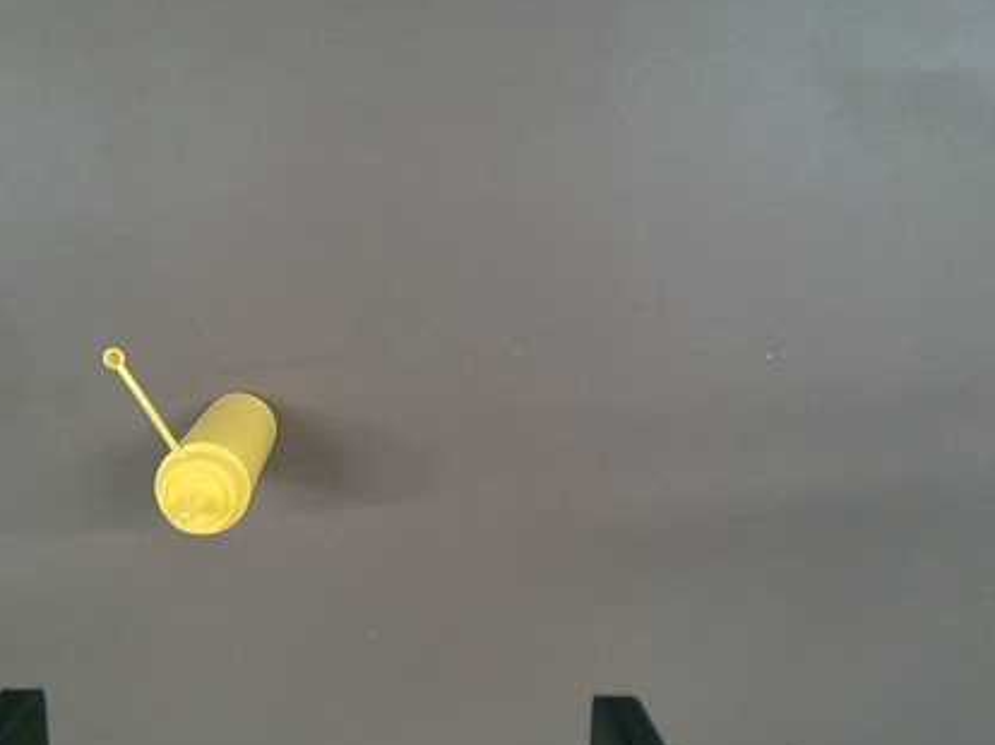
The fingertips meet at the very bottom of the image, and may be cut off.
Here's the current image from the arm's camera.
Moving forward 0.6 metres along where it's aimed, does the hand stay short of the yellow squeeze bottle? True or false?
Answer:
false
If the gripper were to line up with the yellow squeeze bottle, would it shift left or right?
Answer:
left
